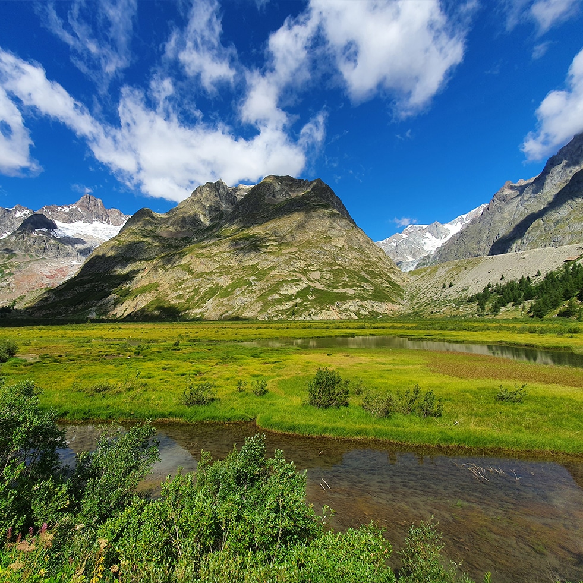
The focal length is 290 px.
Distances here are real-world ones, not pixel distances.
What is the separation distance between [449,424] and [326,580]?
73.7 feet

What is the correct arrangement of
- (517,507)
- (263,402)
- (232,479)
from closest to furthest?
(232,479) → (517,507) → (263,402)

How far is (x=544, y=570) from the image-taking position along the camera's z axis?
37.2 feet

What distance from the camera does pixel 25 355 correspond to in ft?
223

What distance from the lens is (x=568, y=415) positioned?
2597 cm

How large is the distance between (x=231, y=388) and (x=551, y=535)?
3054 centimetres

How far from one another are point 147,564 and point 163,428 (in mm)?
21146

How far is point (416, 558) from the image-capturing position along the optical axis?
10.5 meters

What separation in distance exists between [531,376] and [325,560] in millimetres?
46738

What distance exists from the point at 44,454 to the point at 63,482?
60.2 inches

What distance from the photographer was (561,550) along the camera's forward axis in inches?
483

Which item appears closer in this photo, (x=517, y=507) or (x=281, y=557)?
(x=281, y=557)

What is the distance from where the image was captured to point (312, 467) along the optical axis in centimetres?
1956

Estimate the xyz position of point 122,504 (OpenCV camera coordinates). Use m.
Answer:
(-7.10, 8.94, 12.23)

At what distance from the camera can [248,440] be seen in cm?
1434

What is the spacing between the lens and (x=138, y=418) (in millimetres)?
28906

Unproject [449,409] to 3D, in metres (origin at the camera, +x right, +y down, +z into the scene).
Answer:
(15.30, 11.45, 28.25)

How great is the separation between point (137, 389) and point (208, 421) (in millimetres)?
12547

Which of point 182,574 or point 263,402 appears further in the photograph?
point 263,402

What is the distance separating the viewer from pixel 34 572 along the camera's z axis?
693 cm

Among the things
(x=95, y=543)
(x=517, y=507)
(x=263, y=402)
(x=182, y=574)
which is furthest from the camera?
(x=263, y=402)

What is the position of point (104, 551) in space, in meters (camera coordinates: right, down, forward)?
(-5.64, 7.83, 8.80)

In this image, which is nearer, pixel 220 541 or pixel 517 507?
pixel 220 541
